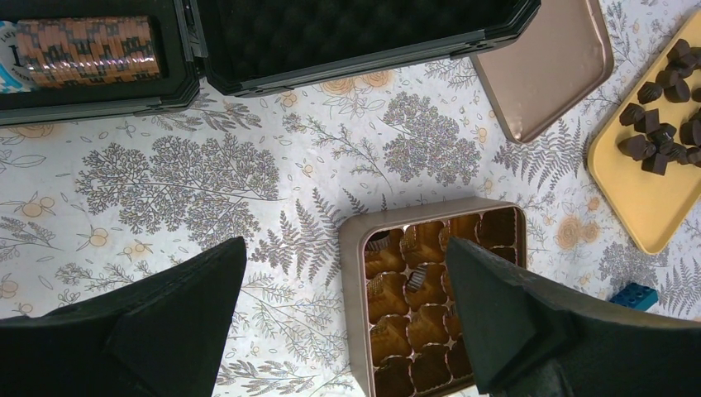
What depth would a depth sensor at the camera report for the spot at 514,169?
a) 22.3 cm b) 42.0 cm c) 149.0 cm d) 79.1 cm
b) 42.0 cm
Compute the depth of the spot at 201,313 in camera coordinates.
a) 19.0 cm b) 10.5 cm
b) 10.5 cm
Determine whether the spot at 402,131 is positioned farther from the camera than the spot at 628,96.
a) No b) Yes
a) No
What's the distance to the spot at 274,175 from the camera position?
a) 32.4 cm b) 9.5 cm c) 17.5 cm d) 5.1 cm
a) 32.4 cm
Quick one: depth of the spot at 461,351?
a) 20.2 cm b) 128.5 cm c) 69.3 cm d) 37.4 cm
d) 37.4 cm
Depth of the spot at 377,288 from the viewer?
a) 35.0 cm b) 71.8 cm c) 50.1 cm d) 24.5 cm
a) 35.0 cm
